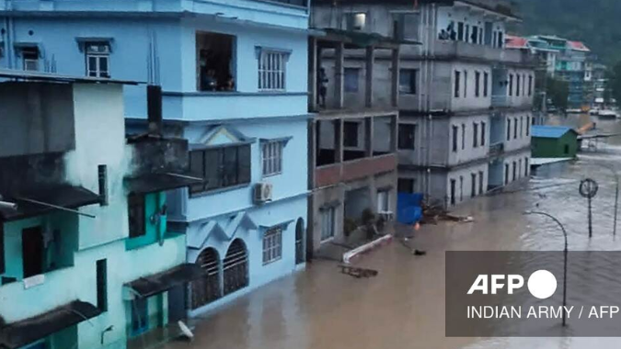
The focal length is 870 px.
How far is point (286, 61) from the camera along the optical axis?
2622cm

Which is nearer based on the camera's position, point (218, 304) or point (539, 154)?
point (218, 304)

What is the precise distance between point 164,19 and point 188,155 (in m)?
3.41

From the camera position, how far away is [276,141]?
84.7ft

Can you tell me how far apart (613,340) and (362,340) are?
6.32 m

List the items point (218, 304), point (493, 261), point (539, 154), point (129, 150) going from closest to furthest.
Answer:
point (129, 150)
point (218, 304)
point (493, 261)
point (539, 154)

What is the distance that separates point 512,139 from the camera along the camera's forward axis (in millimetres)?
48569

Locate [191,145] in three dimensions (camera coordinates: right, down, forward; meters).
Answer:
(-2.90, -0.71, 21.83)

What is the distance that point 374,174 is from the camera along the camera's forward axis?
1293 inches

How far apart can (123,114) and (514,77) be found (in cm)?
3266

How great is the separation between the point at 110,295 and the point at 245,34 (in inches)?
336

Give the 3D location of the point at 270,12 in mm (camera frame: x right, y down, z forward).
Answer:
(-1131, -4637, 25270)

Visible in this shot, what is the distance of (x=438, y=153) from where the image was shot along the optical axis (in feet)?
128

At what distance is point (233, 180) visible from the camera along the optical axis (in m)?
23.7

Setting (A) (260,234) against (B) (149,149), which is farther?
(A) (260,234)

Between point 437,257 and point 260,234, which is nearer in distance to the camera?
point 260,234

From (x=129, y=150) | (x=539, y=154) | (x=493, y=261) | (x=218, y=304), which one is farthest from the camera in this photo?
(x=539, y=154)

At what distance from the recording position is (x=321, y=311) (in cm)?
2313

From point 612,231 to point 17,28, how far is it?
2376cm

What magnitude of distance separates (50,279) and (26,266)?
49 centimetres

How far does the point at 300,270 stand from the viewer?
27.3 meters

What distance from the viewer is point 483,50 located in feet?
138

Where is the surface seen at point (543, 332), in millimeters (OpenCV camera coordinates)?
(5952, 4038, 21728)
